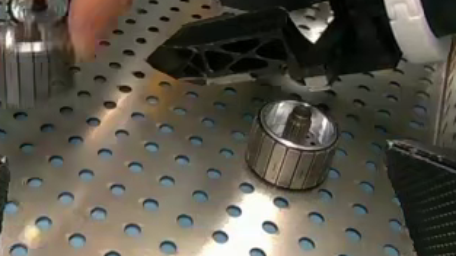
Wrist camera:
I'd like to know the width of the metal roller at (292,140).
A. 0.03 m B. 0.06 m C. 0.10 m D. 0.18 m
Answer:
A
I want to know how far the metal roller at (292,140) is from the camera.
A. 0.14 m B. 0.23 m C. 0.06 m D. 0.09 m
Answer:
B
